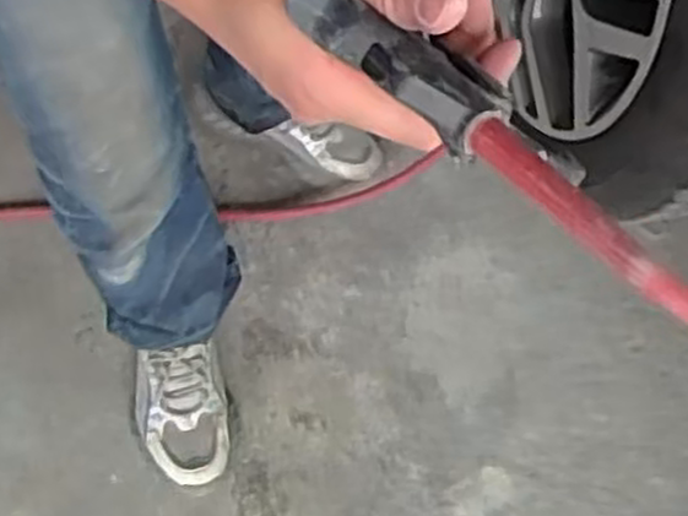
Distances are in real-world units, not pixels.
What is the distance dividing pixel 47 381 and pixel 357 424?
0.366 metres

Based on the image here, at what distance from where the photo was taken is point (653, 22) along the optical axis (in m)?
0.869

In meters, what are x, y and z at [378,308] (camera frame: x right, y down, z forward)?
(0.040, 0.061, 1.168)

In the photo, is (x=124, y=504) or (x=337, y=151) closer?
(x=124, y=504)

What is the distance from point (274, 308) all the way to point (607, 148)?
1.417ft

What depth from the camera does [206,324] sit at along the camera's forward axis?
0.989 metres

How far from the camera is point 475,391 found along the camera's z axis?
44.18 inches

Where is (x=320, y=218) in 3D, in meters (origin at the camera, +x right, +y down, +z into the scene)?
(-0.031, -0.049, 1.214)

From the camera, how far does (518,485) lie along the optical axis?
41.92 inches

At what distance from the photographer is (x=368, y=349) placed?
1141 mm

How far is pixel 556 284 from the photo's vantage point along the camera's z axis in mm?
1211

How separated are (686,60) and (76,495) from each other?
0.751 meters

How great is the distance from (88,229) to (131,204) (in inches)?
2.98

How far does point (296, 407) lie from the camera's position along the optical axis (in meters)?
1.101

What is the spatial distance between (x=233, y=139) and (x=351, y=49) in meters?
0.960

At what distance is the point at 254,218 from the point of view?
122.0 centimetres

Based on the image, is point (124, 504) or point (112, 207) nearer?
point (112, 207)

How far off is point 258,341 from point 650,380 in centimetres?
46.6

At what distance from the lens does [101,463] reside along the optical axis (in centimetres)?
105.5

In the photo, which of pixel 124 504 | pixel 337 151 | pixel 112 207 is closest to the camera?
pixel 112 207

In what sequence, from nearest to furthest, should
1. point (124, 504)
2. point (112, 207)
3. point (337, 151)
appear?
1. point (112, 207)
2. point (124, 504)
3. point (337, 151)

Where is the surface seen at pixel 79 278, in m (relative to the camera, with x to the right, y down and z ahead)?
(-0.330, 0.026, 1.176)
